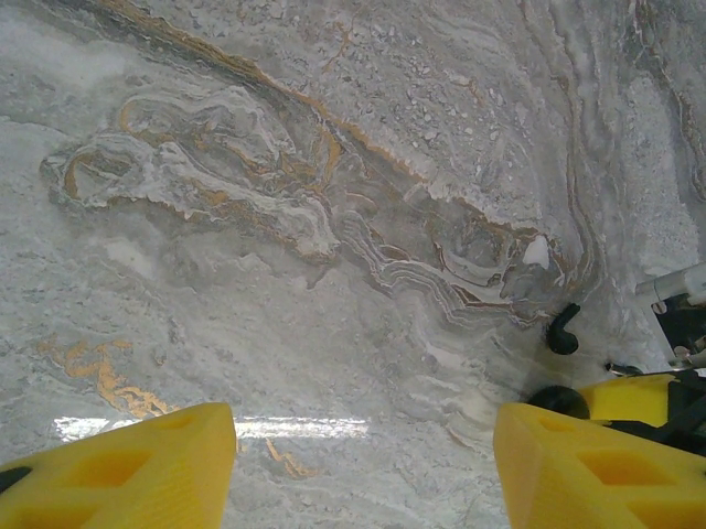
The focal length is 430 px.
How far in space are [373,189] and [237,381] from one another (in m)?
0.10

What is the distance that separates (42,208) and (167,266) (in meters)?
0.04

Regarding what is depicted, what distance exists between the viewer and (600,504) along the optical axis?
2.19 inches

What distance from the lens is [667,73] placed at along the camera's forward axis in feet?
0.87

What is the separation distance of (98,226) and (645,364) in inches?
13.90

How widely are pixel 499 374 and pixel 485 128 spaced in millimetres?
134

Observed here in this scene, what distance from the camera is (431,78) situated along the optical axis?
7.51 inches

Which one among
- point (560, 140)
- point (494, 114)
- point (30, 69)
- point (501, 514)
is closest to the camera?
point (30, 69)

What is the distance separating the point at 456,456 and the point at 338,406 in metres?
0.09

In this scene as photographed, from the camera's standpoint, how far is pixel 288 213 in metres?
0.17

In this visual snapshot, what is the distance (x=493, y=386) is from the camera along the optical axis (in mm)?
243

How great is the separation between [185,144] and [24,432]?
0.11 metres

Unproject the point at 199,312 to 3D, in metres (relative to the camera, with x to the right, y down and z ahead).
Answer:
(-0.060, 0.018, 0.163)

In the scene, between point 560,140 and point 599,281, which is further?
point 599,281

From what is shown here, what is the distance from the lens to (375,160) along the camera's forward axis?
0.18 meters

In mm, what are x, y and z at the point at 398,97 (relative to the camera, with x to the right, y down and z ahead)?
(17, -72, 185)

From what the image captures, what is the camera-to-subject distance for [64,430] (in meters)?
0.15

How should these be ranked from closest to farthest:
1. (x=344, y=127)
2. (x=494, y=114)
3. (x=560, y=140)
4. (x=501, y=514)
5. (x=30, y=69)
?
(x=30, y=69), (x=344, y=127), (x=494, y=114), (x=560, y=140), (x=501, y=514)

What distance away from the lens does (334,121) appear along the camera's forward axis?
174 mm

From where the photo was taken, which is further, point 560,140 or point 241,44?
point 560,140

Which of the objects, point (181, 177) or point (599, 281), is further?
point (599, 281)

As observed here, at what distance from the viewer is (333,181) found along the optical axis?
178 mm

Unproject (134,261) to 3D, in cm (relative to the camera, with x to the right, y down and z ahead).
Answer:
(-7.8, -0.1, 15.0)
